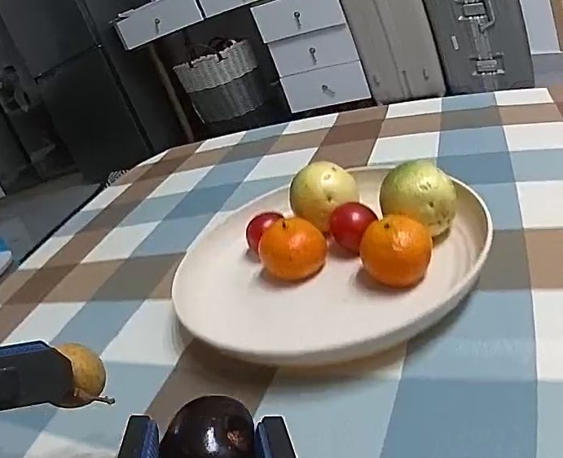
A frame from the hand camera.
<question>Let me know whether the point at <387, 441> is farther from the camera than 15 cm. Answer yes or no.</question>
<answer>Yes</answer>
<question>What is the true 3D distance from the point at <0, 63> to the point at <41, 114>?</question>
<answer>42.3 cm</answer>
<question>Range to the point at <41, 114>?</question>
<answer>265.8 cm</answer>
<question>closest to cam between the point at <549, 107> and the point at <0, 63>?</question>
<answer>The point at <549, 107></answer>
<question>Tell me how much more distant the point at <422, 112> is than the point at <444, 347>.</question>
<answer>32.8 cm</answer>
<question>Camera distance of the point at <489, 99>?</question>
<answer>53.0 cm</answer>
